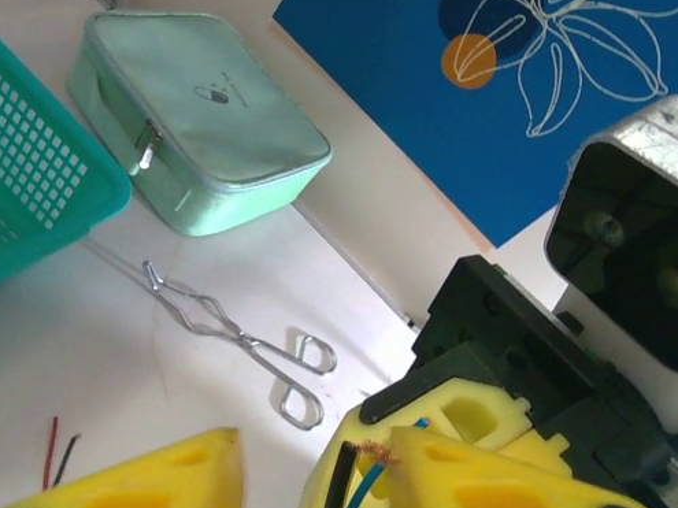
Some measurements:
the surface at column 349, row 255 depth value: 0.786 meters
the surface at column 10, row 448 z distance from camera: 0.360 meters
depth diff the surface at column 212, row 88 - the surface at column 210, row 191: 0.081 meters
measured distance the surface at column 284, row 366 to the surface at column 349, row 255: 0.274 meters
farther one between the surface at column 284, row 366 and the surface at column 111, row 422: the surface at column 284, row 366
